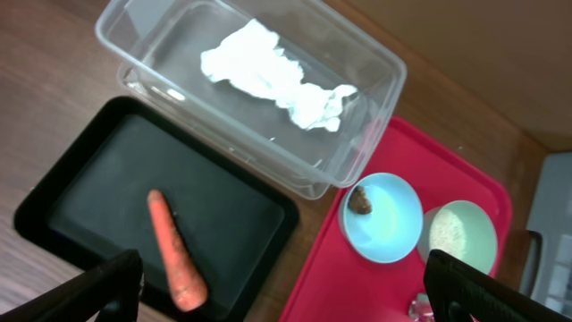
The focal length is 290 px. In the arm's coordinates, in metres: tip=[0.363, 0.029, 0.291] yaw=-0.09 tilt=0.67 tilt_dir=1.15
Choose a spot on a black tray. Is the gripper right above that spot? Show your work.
Black tray: pixel (82, 215)
Where the gripper would land: (229, 225)
Gap right in the image ≈ -0.174 m
Gap up in the image ≈ 0.013 m
Image right, in the arm's axes = (cos(yaw), sin(yaw)) = (cos(-0.09), sin(-0.09)) = (0.996, -0.090)
Image up, in the arm's axes = (-sin(yaw), cos(yaw)) = (0.090, 0.996)
Move = gap right * image right + gap up * image up = -0.174 * (0.996, -0.090) + 0.013 * (0.090, 0.996) = (-0.172, 0.029) m
New position = tip + move = (0.363, 0.029) + (-0.172, 0.029) = (0.191, 0.058) m
Distance to move = sqrt((-0.172)^2 + 0.029^2) = 0.174 m
Lined up (within 0.02 m)? 0.174 >= 0.02, so no
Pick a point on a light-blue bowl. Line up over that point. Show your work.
Light-blue bowl: pixel (382, 233)
Where the gripper would land: (229, 225)
Gap right in the image ≈ 0.225 m
Gap up in the image ≈ -0.011 m
Image right, in the arm's axes = (cos(yaw), sin(yaw)) = (cos(-0.09), sin(-0.09)) = (0.996, -0.090)
Image up, in the arm's axes = (-sin(yaw), cos(yaw)) = (0.090, 0.996)
Move = gap right * image right + gap up * image up = 0.225 * (0.996, -0.090) + (-0.011) * (0.090, 0.996) = (0.223, -0.031) m
New position = tip + move = (0.363, 0.029) + (0.223, -0.031) = (0.586, -0.002) m
Distance to move = sqrt(0.223^2 + (-0.031)^2) = 0.225 m
Lined up before moving (within 0.02 m)? 0.225 >= 0.02, so no
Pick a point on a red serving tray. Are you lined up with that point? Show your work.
Red serving tray: pixel (350, 289)
Where the gripper would land: (229, 225)
Gap right in the image ≈ 0.175 m
Gap up in the image ≈ -0.090 m
Image right, in the arm's axes = (cos(yaw), sin(yaw)) = (cos(-0.09), sin(-0.09)) = (0.996, -0.090)
Image up, in the arm's axes = (-sin(yaw), cos(yaw)) = (0.090, 0.996)
Move = gap right * image right + gap up * image up = 0.175 * (0.996, -0.090) + (-0.090) * (0.090, 0.996) = (0.166, -0.105) m
New position = tip + move = (0.363, 0.029) + (0.166, -0.105) = (0.529, -0.076) m
Distance to move = sqrt(0.166^2 + (-0.105)^2) = 0.196 m
Lined up (within 0.02 m)? 0.196 >= 0.02, so no
